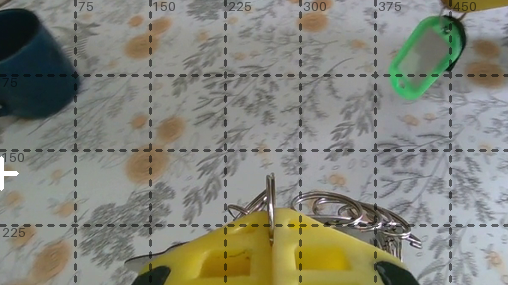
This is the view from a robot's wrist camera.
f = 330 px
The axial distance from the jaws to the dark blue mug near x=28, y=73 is 22.4 centimetres.
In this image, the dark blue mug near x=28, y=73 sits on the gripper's left.
